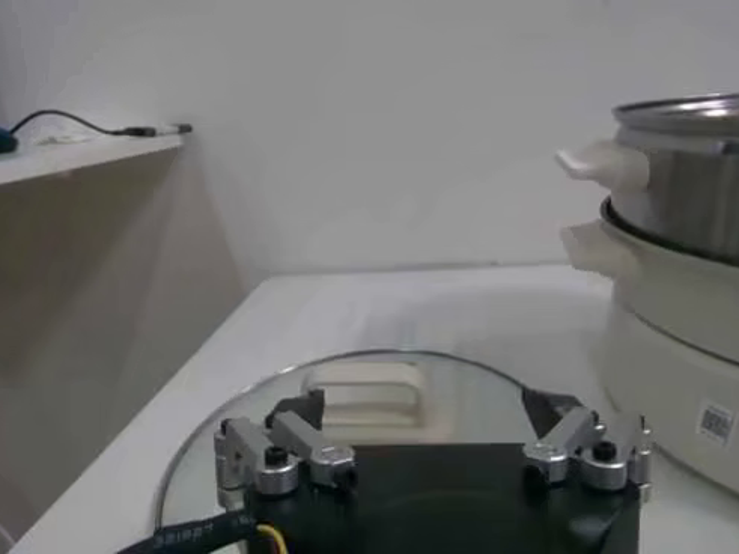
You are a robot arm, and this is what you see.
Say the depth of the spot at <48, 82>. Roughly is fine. 69 cm
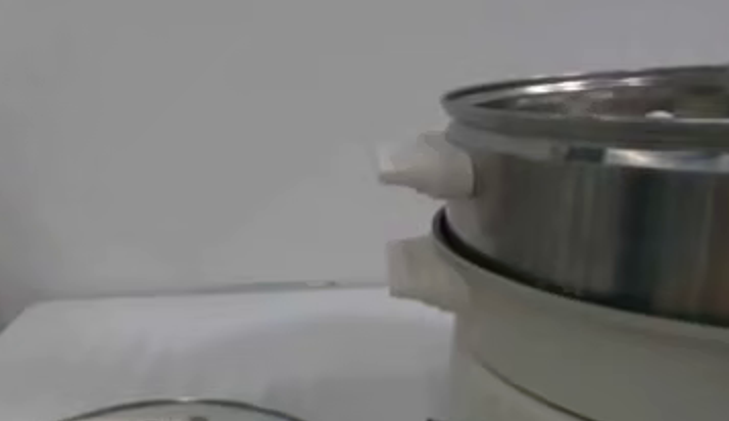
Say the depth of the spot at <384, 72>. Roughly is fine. 67 cm
